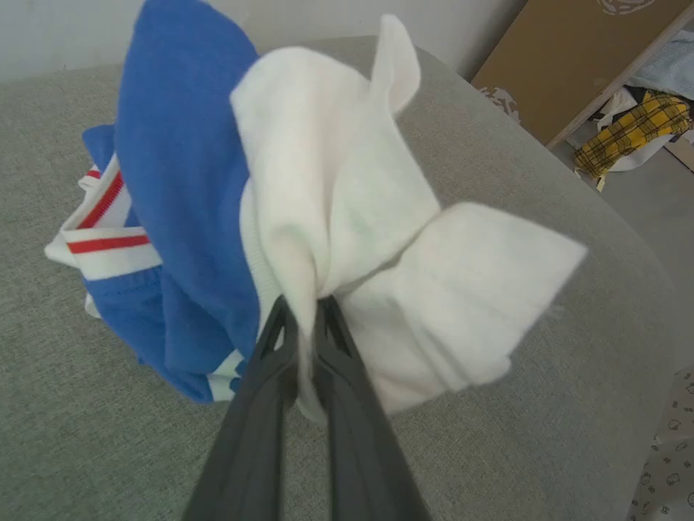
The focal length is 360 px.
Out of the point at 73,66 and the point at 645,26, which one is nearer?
the point at 73,66

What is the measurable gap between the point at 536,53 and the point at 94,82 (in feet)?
2.87

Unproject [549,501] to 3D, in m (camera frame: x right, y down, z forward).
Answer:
(0.112, 0.134, 0.206)

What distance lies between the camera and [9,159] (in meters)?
0.18

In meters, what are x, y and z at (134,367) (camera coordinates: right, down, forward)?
(-0.091, 0.046, 0.146)

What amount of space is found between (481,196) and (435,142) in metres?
0.07

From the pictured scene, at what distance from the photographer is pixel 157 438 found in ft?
0.45

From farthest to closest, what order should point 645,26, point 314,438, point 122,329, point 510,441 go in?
point 645,26 → point 510,441 → point 314,438 → point 122,329

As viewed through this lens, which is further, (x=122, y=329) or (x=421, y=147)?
(x=421, y=147)

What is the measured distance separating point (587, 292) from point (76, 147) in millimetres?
394

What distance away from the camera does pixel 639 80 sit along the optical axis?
3.354ft

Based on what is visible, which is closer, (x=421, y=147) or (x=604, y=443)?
(x=604, y=443)

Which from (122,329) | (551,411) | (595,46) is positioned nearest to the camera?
(122,329)

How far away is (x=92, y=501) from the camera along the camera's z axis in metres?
0.12

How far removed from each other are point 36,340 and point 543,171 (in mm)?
477

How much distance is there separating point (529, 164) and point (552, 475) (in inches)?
12.81

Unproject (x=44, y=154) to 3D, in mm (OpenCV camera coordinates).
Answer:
(-177, -62, 190)

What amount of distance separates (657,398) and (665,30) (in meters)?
0.68

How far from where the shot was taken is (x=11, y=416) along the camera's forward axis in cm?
12.1

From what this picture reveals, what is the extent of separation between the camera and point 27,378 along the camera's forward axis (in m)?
0.13

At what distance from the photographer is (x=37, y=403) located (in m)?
0.13

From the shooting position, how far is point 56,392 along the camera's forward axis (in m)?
0.13

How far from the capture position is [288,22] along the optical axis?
45.9cm
